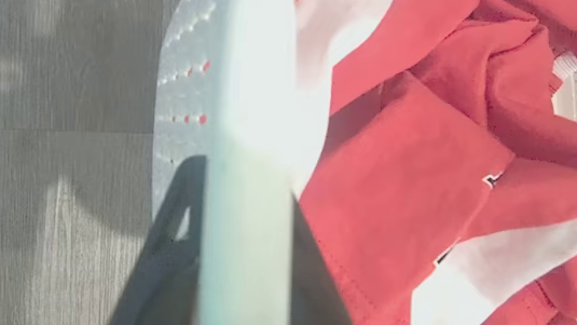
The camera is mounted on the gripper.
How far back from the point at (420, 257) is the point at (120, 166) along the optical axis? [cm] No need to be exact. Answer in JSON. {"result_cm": 25}
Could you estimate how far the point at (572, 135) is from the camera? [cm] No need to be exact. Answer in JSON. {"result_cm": 20}
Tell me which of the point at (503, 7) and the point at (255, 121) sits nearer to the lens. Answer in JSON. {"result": "point at (255, 121)"}
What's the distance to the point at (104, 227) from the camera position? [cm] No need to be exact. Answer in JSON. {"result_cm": 44}
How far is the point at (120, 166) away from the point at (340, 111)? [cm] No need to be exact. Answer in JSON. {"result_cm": 28}
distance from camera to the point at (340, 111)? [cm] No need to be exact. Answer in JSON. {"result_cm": 20}
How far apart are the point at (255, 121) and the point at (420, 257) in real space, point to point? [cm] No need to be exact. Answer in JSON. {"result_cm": 13}
